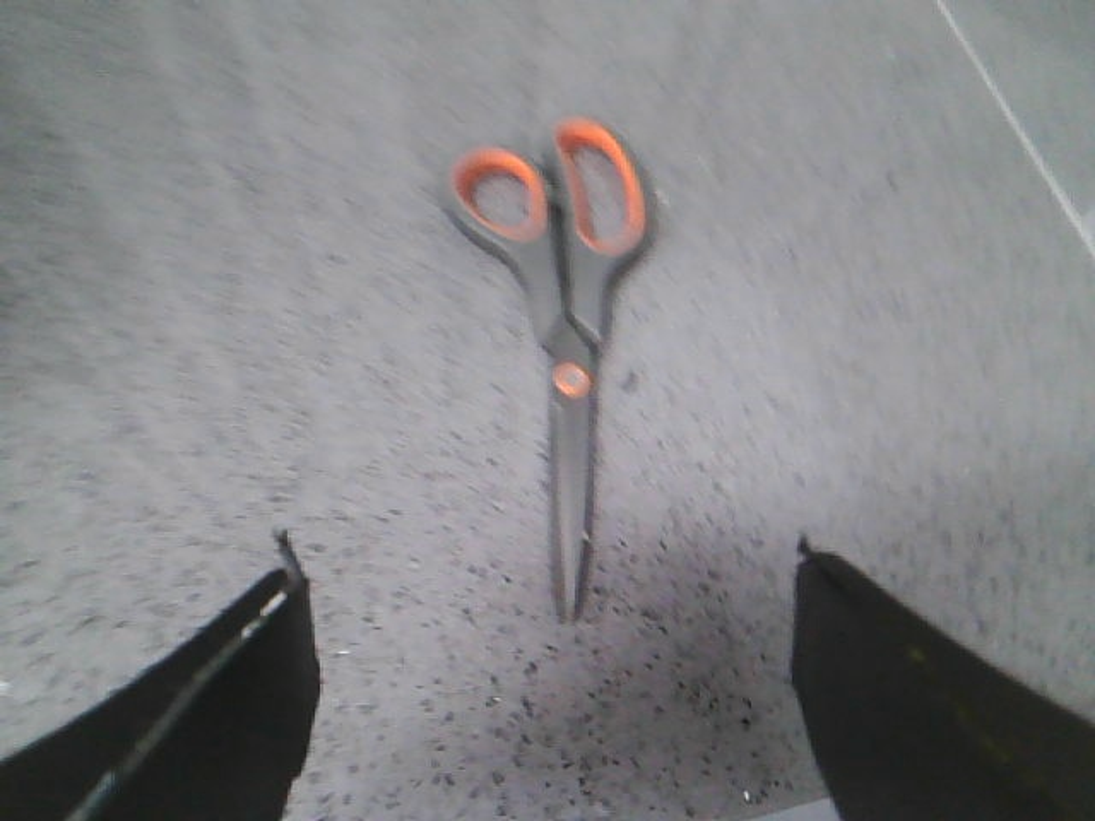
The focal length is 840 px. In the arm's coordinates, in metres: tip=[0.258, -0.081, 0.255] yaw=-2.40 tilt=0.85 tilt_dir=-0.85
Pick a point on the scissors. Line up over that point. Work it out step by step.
Scissors: pixel (560, 324)
Spot straight below the gripper: (546, 736)
Offset right in the image ≈ 0.008 m
Offset up in the image ≈ 0.136 m
Image right, in the arm's axes = (cos(yaw), sin(yaw)) = (cos(-2.40), sin(-2.40)) = (-0.737, -0.675)
Image up, in the arm's axes = (-sin(yaw), cos(yaw)) = (0.675, -0.737)
Move = offset right * image right + offset up * image up = 0.008 * (-0.737, -0.675) + 0.136 * (0.675, -0.737) = (0.086, -0.106) m
New position = tip + move = (0.258, -0.081) + (0.086, -0.106) = (0.344, -0.187) m
Distance to move = sqrt(0.086^2 + (-0.106)^2) = 0.136 m
Already lined up (within 0.02 m)? 0.136 >= 0.02, so no
